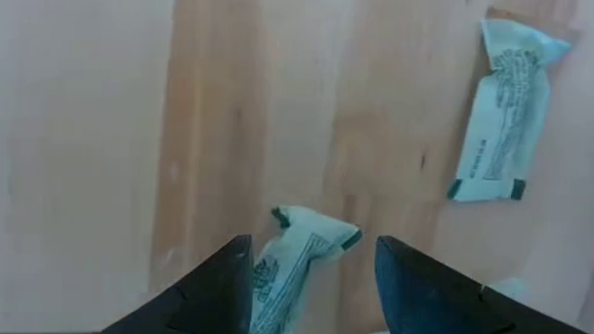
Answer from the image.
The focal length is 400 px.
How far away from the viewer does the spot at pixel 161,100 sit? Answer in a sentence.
Relative to the camera, the spot at pixel 161,100 sits at a depth of 0.099 m.
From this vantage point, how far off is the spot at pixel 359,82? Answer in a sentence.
From the look of it, the spot at pixel 359,82 is 0.114 m from the camera.
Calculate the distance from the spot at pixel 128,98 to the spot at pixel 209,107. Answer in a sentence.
A straight line from the spot at pixel 128,98 to the spot at pixel 209,107 would be 0.020 m long.
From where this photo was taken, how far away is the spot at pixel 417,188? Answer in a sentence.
Measured from the camera, the spot at pixel 417,188 is 0.128 m away.
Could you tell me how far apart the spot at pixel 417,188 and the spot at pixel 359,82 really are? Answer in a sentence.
From the spot at pixel 417,188 to the spot at pixel 359,82 it is 0.040 m.
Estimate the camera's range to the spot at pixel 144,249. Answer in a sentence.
The photo places the spot at pixel 144,249 at a depth of 0.104 m.
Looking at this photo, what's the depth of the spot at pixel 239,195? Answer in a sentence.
The spot at pixel 239,195 lies at roughly 0.110 m from the camera.
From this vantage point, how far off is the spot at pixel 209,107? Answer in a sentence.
The estimated depth of the spot at pixel 209,107 from the camera is 0.103 m.
